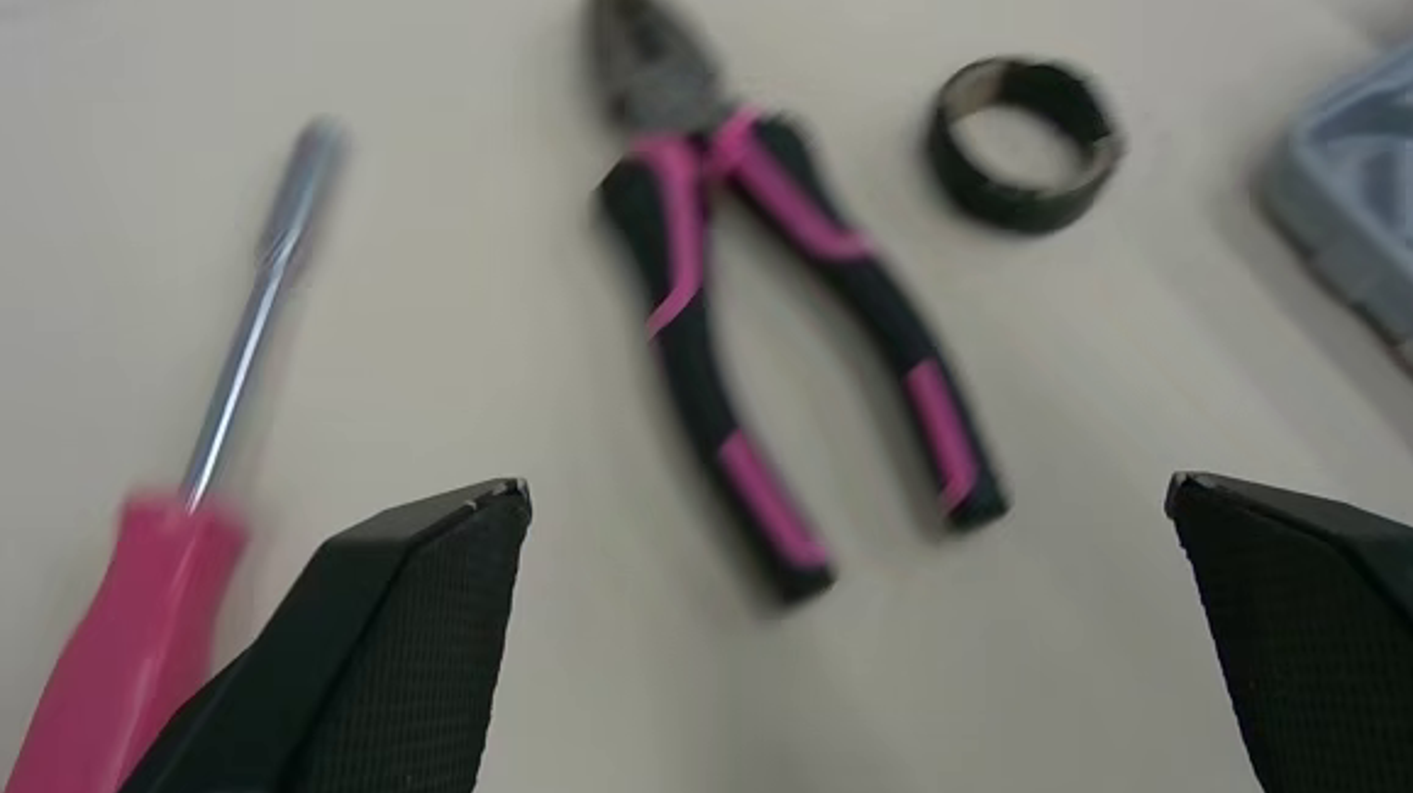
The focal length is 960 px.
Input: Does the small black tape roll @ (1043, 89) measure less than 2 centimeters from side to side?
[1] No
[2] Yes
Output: 1
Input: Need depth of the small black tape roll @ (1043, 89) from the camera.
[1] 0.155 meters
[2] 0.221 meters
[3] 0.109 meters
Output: 2
